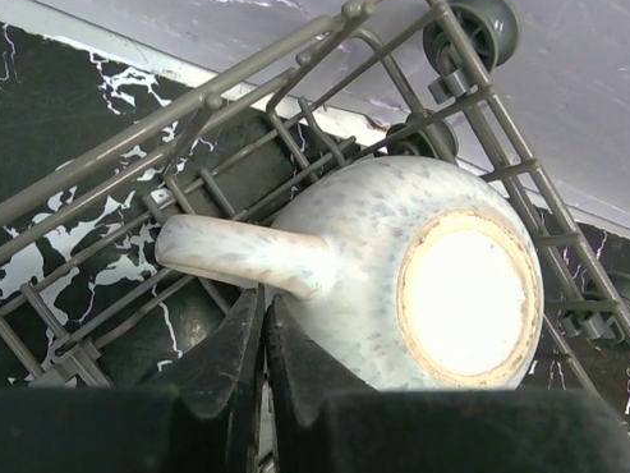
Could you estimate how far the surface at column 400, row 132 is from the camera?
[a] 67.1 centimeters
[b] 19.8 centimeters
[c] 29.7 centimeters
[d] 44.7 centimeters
[b]
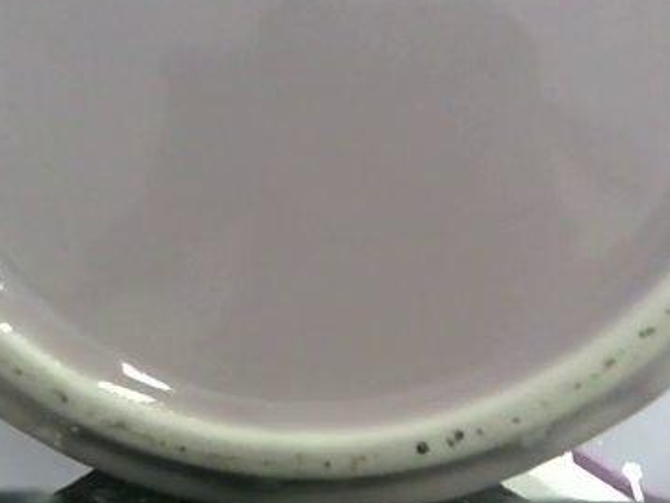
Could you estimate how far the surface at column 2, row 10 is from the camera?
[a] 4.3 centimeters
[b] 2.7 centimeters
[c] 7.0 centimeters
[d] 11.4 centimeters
[c]
